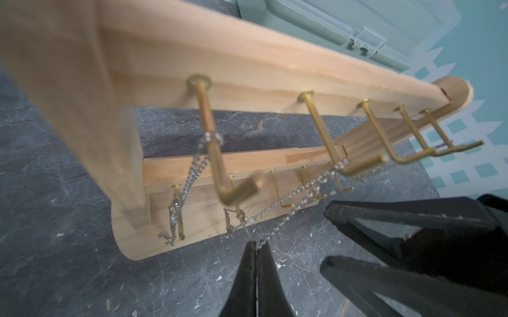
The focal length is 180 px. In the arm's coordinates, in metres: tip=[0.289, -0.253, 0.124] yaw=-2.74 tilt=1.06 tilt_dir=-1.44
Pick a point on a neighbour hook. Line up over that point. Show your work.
Neighbour hook: pixel (329, 143)
Where the gripper would land: (209, 259)
Gap right in the picture ≈ -0.002 m
Gap up in the picture ≈ 0.029 m
Picture right, in the arm's axes = (cos(yaw), sin(yaw)) = (cos(-2.74), sin(-2.74)) = (-0.920, -0.391)
Picture up, in the arm's axes = (-sin(yaw), cos(yaw)) = (0.391, -0.920)
Move = gap right × picture right + gap up × picture up = -0.002 × (-0.920, -0.391) + 0.029 × (0.391, -0.920) = (0.013, -0.026) m
Target = tip + move = (0.289, -0.253) + (0.013, -0.026) = (0.302, -0.279) m
Distance to move = √(0.013² + (-0.026)²) = 0.029 m
Lined up before the move (within 0.02 m)? 0.029 ≥ 0.02, so no
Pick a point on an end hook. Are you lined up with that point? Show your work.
End hook: pixel (212, 153)
Where the gripper would land: (209, 259)
Gap right in the picture ≈ -0.040 m
Gap up in the picture ≈ 0.015 m
Picture right, in the arm's axes = (cos(yaw), sin(yaw)) = (cos(-2.74), sin(-2.74)) = (-0.920, -0.391)
Picture up, in the arm's axes = (-sin(yaw), cos(yaw)) = (0.391, -0.920)
Move = gap right × picture right + gap up × picture up = -0.040 × (-0.920, -0.391) + 0.015 × (0.391, -0.920) = (0.043, 0.002) m
Target = tip + move = (0.289, -0.253) + (0.043, 0.002) = (0.332, -0.251) m
Distance to move = √(0.043² + 0.002²) = 0.043 m
Lined up (within 0.02 m)? 0.043 ≥ 0.02, so no
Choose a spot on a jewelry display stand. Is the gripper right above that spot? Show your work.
Jewelry display stand: pixel (247, 63)
Where the gripper would land: (209, 259)
Gap right in the picture ≈ -0.036 m, ignoring height (the point only appears right of the landing spot because of the viewpoint)
Gap up in the picture ≈ 0.039 m
Picture right, in the arm's axes = (cos(yaw), sin(yaw)) = (cos(-2.74), sin(-2.74)) = (-0.920, -0.391)
Picture up, in the arm's axes = (-sin(yaw), cos(yaw)) = (0.391, -0.920)
Move = gap right × picture right + gap up × picture up = -0.036 × (-0.920, -0.391) + 0.039 × (0.391, -0.920) = (0.048, -0.022) m
Target = tip + move = (0.289, -0.253) + (0.048, -0.022) = (0.337, -0.275) m
Distance to move = √(0.048² + (-0.022)²) = 0.053 m
Lined up (within 0.02 m)? 0.053 ≥ 0.02, so no
